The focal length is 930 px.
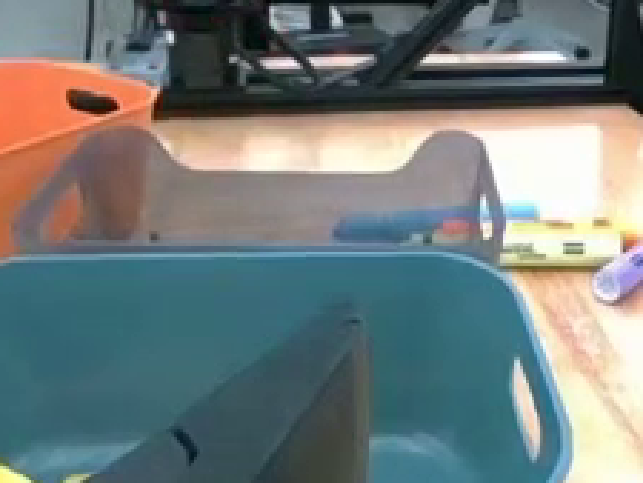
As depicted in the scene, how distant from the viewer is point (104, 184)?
47.1 centimetres

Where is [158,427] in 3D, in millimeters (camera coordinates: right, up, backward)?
(-60, -70, -368)

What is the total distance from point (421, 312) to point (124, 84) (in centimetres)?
29.1

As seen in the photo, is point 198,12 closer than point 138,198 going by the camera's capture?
No

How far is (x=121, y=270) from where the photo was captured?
13.77 inches

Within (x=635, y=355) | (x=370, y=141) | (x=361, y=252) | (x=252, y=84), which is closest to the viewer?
(x=361, y=252)

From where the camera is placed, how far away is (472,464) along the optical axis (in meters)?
0.35

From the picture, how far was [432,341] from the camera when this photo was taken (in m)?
0.35

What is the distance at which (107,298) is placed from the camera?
1.157 feet

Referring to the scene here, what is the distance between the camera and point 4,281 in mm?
346

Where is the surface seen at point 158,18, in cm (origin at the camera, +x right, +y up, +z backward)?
(-12.7, 17.7, -74.6)

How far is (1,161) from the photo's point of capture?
0.43 m

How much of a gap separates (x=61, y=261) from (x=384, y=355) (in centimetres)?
12.2

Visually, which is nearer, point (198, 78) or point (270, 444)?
point (270, 444)

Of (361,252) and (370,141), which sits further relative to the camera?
(370,141)

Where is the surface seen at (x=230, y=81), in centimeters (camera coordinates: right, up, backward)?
(-7.2, 13.1, -76.5)

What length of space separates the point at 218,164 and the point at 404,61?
0.19 meters

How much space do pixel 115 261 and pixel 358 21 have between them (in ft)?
2.59

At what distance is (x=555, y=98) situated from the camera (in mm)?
778

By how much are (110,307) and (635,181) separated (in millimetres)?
398

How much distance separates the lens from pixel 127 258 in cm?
34.8

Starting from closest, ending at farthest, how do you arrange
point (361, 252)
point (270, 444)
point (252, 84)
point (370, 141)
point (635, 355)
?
point (270, 444)
point (361, 252)
point (635, 355)
point (370, 141)
point (252, 84)

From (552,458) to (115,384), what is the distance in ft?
0.58
